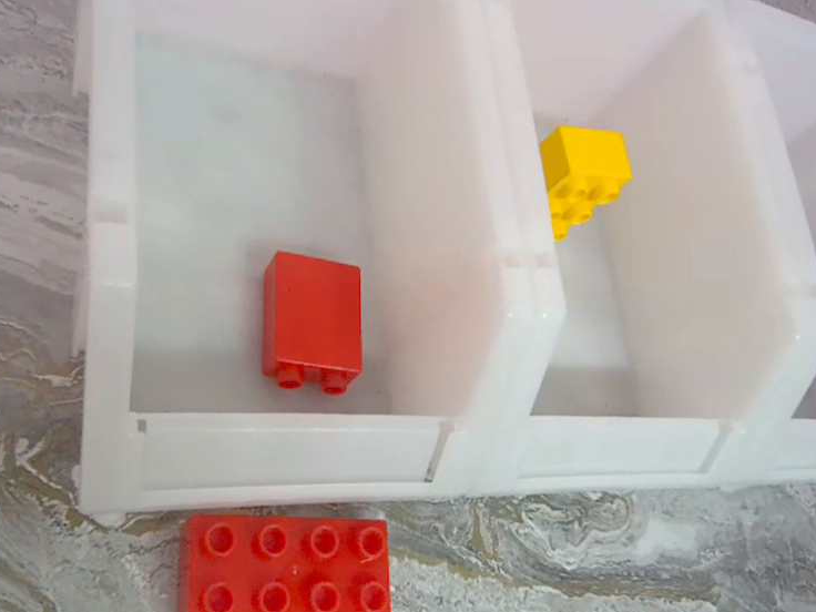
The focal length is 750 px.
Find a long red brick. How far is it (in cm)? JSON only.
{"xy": [283, 578], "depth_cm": 22.7}
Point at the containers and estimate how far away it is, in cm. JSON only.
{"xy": [289, 454], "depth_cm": 21.6}
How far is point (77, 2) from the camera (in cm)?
27.4
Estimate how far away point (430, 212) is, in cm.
25.2
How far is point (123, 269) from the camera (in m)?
0.170
